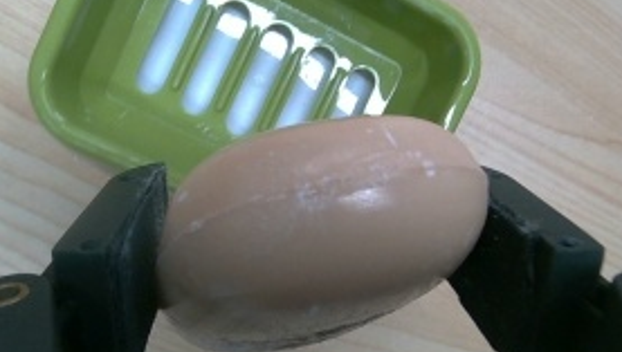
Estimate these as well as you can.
The camera's distance to the tan oval soap bar located at x=324, y=227 comes out to 68 millimeters.
The 3D distance between the green dish located at x=252, y=50 and the tan oval soap bar located at x=324, y=227 comes to 123 millimeters.
From the lens, the green dish located at x=252, y=50 is about 177 millimeters away.
Comparing the spot at pixel x=41, y=173 with the spot at pixel x=416, y=317, the object at greater depth is the spot at pixel x=416, y=317.
The spot at pixel x=584, y=193 and the spot at pixel x=497, y=270 are 158 millimeters apart.
Measured from the camera, the spot at pixel x=293, y=211 is 68 millimeters away.
The spot at pixel x=497, y=270 lies at roughly 86 millimeters from the camera.
